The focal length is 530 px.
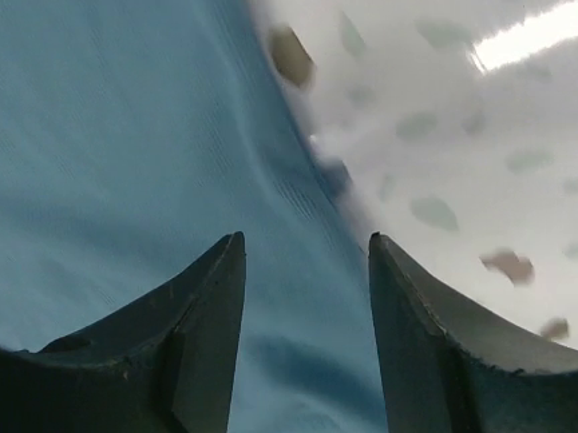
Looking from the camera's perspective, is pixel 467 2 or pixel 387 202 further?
pixel 387 202

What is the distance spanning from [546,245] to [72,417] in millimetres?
172

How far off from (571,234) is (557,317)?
3.8 cm

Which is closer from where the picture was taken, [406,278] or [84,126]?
[406,278]

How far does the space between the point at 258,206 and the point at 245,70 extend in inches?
2.02

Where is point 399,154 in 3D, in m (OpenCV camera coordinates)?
(0.037, -0.021, 0.176)

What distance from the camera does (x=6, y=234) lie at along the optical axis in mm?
233

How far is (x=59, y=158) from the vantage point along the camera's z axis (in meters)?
0.21

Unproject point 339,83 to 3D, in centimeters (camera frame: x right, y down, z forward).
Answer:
(1.6, -4.3, 16.8)

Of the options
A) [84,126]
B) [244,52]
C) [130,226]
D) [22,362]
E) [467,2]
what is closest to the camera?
[22,362]

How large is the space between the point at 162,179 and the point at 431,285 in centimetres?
12.6

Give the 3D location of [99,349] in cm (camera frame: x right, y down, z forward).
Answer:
(-2.5, 1.8, 7.2)

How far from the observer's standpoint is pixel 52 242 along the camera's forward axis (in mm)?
229

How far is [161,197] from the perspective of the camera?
20.5 cm

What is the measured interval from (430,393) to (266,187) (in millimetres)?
125

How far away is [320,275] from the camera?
0.21 m

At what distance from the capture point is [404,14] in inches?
5.99

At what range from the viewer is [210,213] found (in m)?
0.20

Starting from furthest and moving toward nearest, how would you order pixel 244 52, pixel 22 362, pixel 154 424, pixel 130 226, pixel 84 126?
pixel 130 226 > pixel 84 126 > pixel 244 52 > pixel 154 424 > pixel 22 362

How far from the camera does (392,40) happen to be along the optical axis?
15.7 centimetres

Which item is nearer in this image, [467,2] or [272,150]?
[467,2]

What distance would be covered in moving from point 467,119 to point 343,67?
43 millimetres

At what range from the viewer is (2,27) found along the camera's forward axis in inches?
7.16
